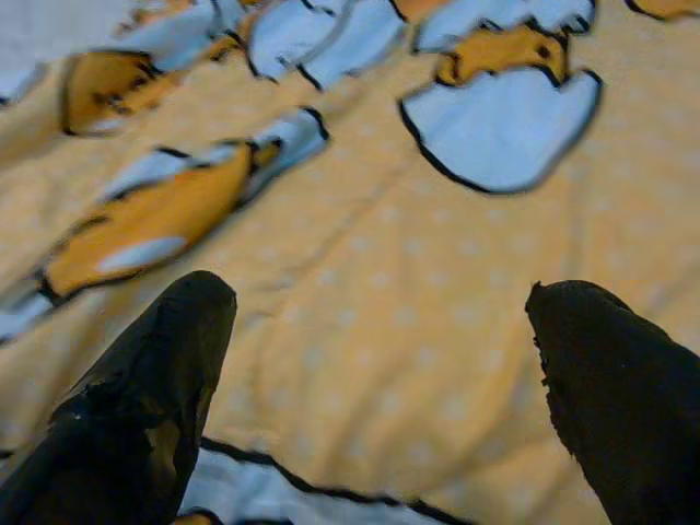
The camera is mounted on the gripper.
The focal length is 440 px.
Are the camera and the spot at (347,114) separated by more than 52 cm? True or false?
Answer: false
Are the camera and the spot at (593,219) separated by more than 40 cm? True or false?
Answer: false
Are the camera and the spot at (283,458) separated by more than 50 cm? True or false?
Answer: false
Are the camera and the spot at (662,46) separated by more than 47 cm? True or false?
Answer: false
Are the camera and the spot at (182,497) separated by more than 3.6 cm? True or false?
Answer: true
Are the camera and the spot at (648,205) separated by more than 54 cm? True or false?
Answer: false
